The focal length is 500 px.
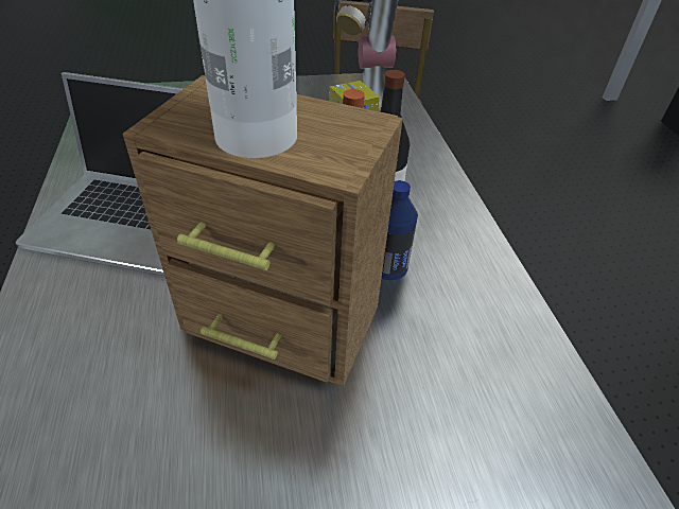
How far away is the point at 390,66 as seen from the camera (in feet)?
3.73

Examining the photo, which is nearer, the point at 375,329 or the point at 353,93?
the point at 353,93

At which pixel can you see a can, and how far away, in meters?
(350, 20), 1.442 meters

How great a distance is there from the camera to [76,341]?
2.453 feet

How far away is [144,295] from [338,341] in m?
0.36

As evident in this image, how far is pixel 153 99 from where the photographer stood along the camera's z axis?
2.989ft

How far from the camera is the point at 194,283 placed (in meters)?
0.65

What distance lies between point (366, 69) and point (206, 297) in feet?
2.37

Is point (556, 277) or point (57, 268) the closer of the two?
point (57, 268)

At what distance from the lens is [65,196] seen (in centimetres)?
97.5

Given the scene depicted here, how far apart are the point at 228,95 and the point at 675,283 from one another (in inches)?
91.76

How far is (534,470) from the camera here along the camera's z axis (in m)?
0.63

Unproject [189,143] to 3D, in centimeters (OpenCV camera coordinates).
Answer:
(-15.8, -11.6, 52.9)

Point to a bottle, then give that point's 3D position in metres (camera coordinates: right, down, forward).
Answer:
(399,232), at (0.094, -0.034, 0.786)

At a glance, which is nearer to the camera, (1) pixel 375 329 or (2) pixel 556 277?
(1) pixel 375 329

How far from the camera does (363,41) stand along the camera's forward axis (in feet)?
3.61

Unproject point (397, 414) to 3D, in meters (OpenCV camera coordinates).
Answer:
(0.078, 0.216, 0.681)

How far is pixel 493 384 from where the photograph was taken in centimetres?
72.0

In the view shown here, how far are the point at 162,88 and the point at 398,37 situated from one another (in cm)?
154.1
